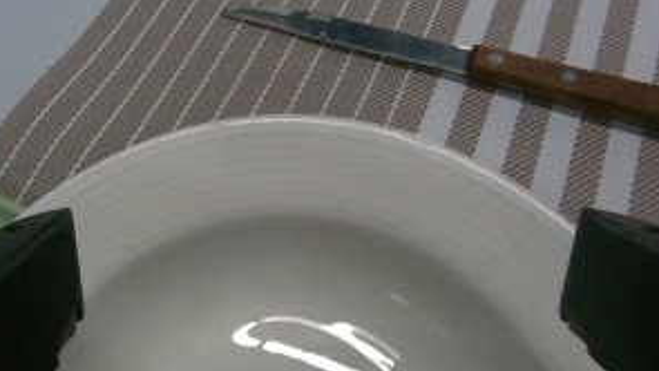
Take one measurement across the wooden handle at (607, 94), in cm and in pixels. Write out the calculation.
Physical size ≈ 1.4 cm
Edge pixels: (603, 112), (612, 77)
Size in pixels = sqrt((612 - 603)^2 + (112 - 77)^2) = 36 px
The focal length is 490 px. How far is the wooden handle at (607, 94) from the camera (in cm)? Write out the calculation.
Depth = focal length * physical size / size in pixels = 490 * 1.4 / 36 = 19.1 cm
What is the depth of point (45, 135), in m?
0.196
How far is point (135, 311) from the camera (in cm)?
14.9
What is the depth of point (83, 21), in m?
0.222
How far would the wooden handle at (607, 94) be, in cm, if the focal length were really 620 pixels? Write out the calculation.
Depth = focal length * physical size / size in pixels = 620 * 1.4 / 36 = 24.1 cm
